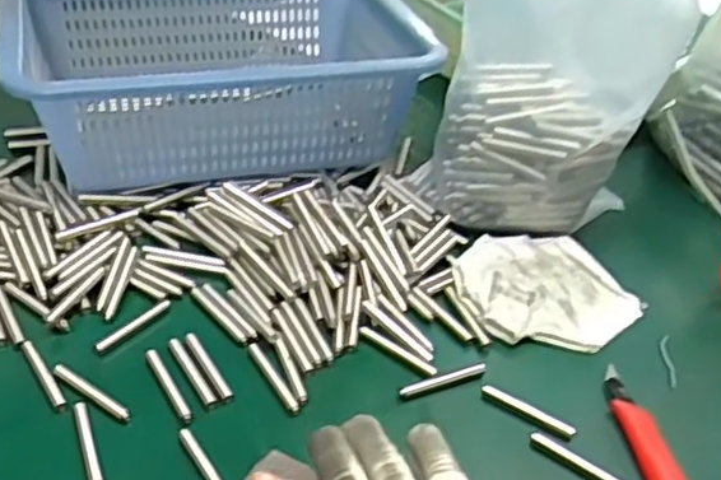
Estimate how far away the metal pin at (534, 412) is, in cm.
47.0
